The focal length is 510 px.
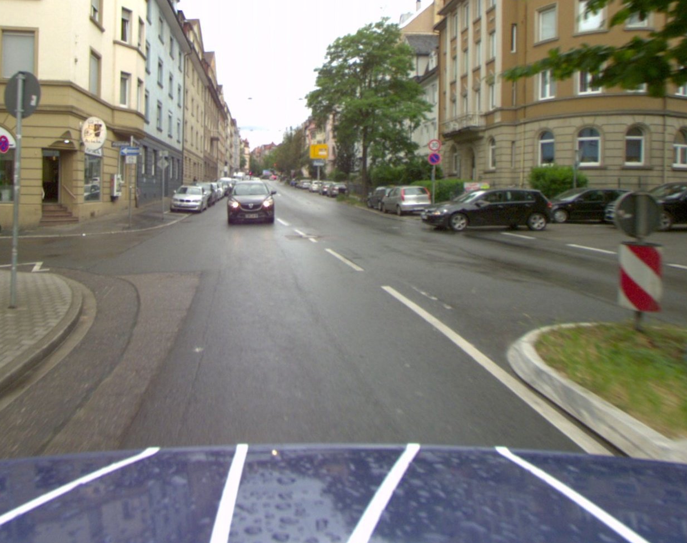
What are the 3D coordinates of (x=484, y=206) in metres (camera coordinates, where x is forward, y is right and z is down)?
(17.81, 4.39, -2.25)

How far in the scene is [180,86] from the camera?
3906cm

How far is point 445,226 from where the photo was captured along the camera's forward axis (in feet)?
58.8

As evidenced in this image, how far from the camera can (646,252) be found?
1475cm

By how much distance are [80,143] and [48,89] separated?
235 centimetres

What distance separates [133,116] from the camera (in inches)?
885

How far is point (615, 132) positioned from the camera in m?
27.4

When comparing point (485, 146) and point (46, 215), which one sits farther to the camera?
point (485, 146)

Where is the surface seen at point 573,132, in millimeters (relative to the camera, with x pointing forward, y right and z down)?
(28068, 11355, -7300)

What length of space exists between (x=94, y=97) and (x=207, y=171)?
46.5 meters

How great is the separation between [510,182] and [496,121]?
383 cm

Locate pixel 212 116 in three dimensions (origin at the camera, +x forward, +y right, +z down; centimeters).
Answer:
(6590, -1852, -2127)

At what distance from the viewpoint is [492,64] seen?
106 feet

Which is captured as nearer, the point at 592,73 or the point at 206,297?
the point at 592,73

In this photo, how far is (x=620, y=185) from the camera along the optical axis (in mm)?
27803

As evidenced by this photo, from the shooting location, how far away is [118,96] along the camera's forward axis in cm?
2140

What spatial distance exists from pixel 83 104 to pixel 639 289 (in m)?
18.8

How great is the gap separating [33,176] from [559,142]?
2555 cm

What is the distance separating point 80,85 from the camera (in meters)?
17.0

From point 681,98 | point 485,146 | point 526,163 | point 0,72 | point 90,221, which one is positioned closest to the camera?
point 681,98

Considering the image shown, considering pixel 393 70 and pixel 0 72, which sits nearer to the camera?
pixel 0 72

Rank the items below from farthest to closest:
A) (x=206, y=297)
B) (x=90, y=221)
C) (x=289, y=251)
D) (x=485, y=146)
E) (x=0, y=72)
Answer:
(x=485, y=146) → (x=90, y=221) → (x=0, y=72) → (x=289, y=251) → (x=206, y=297)

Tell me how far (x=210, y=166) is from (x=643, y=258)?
61.3m
